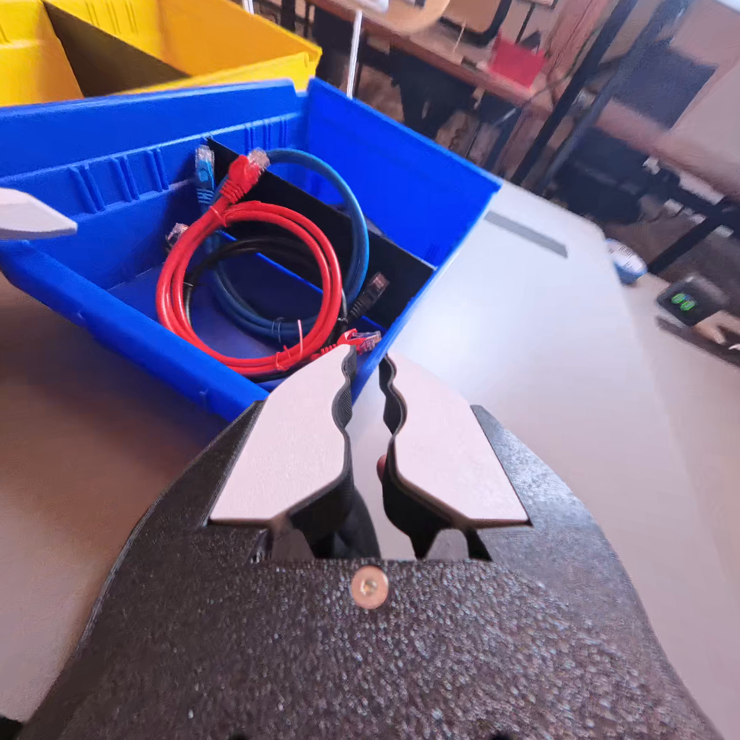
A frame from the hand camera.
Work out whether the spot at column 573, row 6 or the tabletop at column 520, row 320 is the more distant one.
the spot at column 573, row 6
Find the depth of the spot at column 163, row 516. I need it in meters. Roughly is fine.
approximately 0.06 meters
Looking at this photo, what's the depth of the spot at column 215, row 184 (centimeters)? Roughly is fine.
approximately 24 centimeters
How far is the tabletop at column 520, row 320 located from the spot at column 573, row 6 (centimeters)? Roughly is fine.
approximately 255 centimeters
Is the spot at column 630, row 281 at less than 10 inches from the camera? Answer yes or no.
no
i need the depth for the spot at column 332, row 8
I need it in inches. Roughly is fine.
approximately 48 inches
